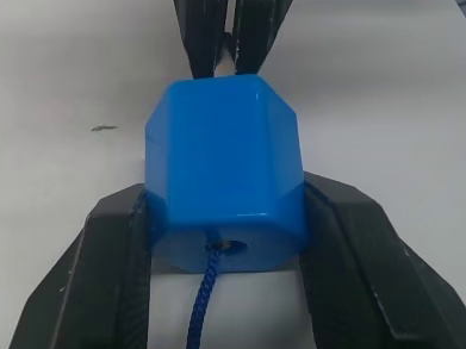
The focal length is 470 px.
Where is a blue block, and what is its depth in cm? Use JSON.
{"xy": [223, 157], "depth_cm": 8.2}
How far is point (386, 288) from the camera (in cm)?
6.1
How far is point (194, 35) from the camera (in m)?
0.104
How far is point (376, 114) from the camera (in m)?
0.117
